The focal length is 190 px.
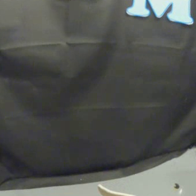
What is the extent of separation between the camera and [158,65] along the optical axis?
91.3cm

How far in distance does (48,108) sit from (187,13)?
3.006 feet

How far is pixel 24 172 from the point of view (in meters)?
0.964

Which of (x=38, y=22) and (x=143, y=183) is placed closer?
(x=38, y=22)

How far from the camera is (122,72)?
0.892 meters

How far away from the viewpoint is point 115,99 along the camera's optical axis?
93.5 centimetres

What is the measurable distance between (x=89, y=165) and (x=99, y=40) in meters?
0.808

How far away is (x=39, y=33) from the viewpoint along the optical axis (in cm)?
74.7

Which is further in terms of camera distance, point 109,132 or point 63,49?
point 109,132

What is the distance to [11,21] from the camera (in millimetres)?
697

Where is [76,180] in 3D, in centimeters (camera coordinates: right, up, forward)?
(-14.0, -56.4, 100.8)

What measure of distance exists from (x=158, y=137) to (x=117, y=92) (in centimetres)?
46.5

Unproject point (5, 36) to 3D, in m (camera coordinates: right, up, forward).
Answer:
(-0.411, 0.336, 0.713)

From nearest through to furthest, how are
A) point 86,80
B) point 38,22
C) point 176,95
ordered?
point 38,22, point 86,80, point 176,95

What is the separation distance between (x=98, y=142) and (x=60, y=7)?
82.7cm

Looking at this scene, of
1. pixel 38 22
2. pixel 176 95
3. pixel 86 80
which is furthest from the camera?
pixel 176 95

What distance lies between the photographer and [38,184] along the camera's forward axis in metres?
0.951

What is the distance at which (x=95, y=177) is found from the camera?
104.6 cm

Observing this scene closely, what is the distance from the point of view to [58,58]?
0.806 metres

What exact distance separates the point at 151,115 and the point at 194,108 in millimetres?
329

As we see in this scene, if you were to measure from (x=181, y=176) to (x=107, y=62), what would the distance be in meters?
1.006

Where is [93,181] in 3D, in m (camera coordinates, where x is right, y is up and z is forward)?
(-0.037, -0.577, 1.022)
